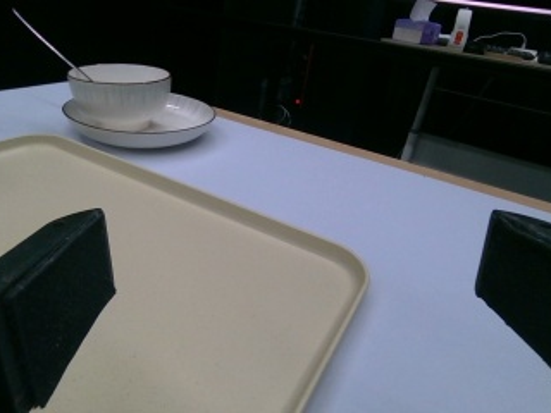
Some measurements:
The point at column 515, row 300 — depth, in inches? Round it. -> Around 3 inches.
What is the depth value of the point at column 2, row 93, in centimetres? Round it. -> Around 53 centimetres.
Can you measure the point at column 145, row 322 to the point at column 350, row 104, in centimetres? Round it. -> Around 155 centimetres.
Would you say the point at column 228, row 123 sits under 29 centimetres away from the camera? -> No.
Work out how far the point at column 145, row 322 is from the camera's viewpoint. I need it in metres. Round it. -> Around 0.20 metres.
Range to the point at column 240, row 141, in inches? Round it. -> Around 18 inches.
